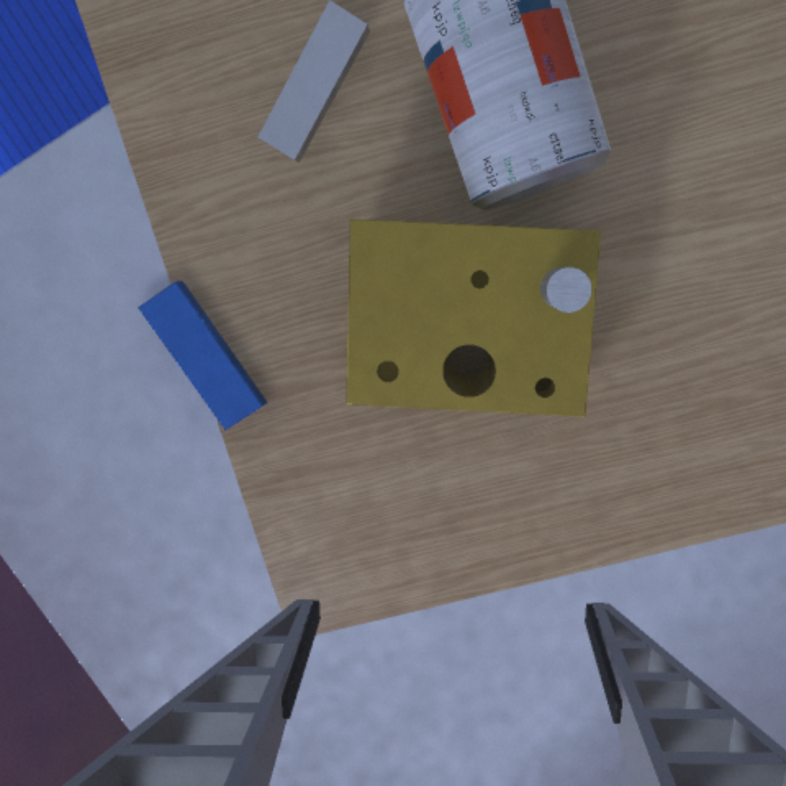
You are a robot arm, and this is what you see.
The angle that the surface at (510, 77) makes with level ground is 6 degrees.
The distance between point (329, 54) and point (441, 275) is 14.1 cm.
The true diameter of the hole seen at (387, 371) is 1.1 cm.
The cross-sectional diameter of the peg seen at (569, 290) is 2.0 cm.
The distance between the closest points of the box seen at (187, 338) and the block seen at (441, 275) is 5.9 cm.
